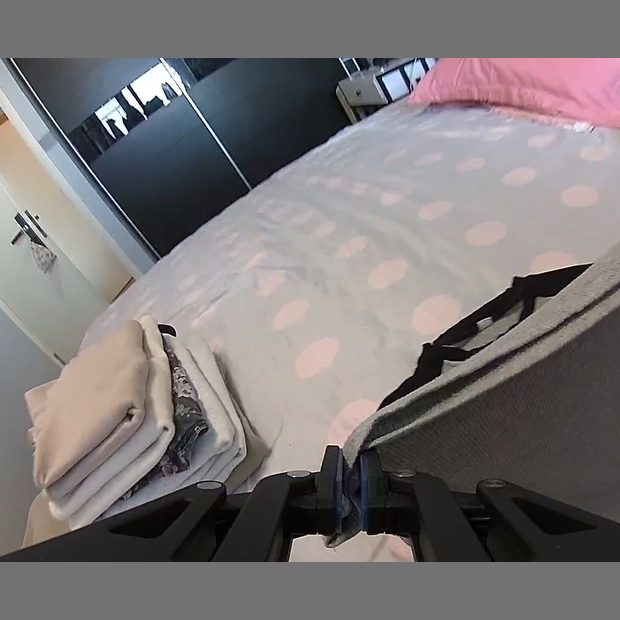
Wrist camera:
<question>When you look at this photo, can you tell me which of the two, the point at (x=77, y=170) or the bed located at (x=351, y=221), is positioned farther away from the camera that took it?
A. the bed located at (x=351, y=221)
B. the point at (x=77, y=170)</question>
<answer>B</answer>
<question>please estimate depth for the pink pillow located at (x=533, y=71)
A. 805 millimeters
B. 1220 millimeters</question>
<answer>A</answer>
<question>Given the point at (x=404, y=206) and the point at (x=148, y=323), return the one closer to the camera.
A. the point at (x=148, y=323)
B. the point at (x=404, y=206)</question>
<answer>A</answer>
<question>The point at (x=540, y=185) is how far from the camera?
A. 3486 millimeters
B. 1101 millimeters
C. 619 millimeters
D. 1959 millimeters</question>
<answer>C</answer>
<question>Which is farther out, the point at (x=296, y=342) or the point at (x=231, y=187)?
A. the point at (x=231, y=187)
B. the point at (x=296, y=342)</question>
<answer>A</answer>
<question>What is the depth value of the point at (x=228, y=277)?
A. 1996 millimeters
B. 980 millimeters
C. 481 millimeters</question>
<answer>B</answer>
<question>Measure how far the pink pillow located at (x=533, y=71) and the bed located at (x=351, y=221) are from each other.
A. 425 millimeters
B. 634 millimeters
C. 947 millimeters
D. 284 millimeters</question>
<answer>B</answer>
